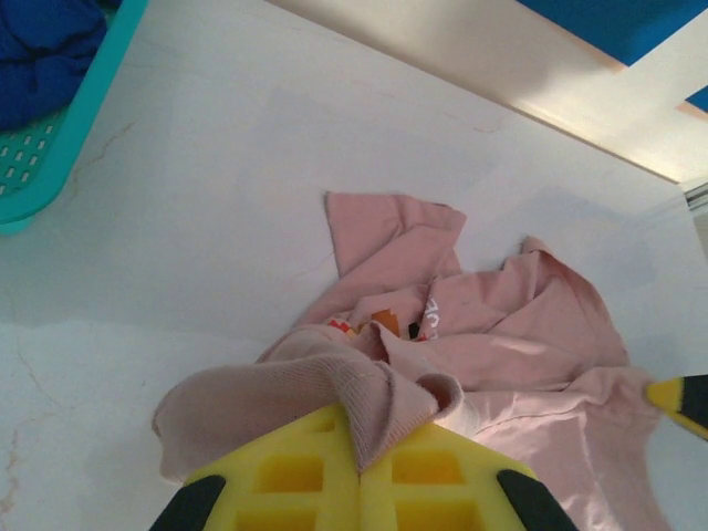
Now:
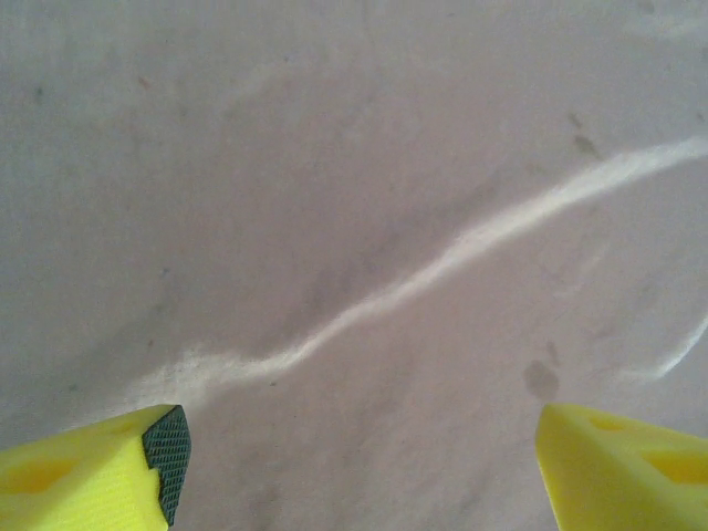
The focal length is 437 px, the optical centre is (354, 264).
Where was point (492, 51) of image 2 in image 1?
[401, 283]
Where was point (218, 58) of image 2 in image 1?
[278, 288]
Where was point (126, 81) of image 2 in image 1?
[240, 298]
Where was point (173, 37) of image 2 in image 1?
[260, 279]
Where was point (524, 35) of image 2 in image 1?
[417, 275]
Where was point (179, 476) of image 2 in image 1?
on the gripper
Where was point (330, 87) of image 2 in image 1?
[326, 301]
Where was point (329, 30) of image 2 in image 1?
[326, 275]
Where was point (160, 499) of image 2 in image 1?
on the gripper
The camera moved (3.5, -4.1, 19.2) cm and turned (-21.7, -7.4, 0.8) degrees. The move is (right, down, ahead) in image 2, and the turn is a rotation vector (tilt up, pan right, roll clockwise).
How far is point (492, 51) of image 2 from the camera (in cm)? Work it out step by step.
In image 1: (401, 283)
Lens distortion: small
Corrected for the turn = (401, 283) rotated by (21.7, 7.4, -0.8) degrees = (464, 109)
Shift in y = 109 - 51 = 58 px
Pixels from centre = 109 - 264 = -155 px
Depth = (focal length × move down - pixels from centre × move ahead) / shift = (437 × (-4.1) - (-155) × 19.2) / 58 = (-1791.7 - (-2976)) / 58 = 1184.3 / 58 = 20.4 cm
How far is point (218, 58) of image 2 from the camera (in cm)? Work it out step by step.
In image 1: (278, 288)
Lens distortion: small
Corrected for the turn = (278, 288) rotated by (21.7, 7.4, -0.8) degrees = (333, 119)
Shift in x = 333 - 218 = 115 px
Pixels from centre = 333 - 354 = -21 px
Depth = (focal length × move right - pixels from centre × move ahead) / shift = (437 × 3.5 - (-21) × 19.2) / 115 = (1529.5 - (-403.2)) / 115 = 1932.7 / 115 = 16.8 cm
